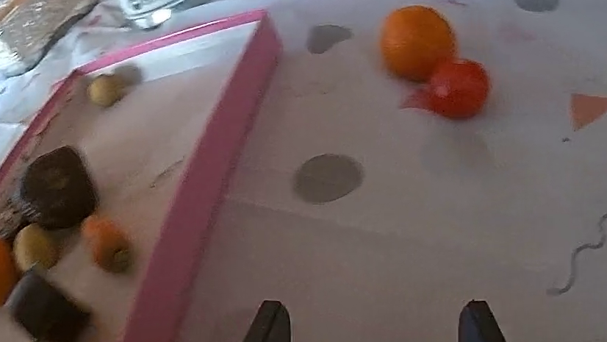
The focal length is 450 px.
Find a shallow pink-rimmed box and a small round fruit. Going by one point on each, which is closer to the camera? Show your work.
Shallow pink-rimmed box: at (160, 153), depth: about 23.6 cm
Small round fruit: at (458, 87), depth: about 19.8 cm
Compare the depths: 19.8 < 23.6
Answer: small round fruit
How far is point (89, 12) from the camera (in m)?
0.537
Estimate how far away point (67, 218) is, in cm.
20.1
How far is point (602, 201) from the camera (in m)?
0.166
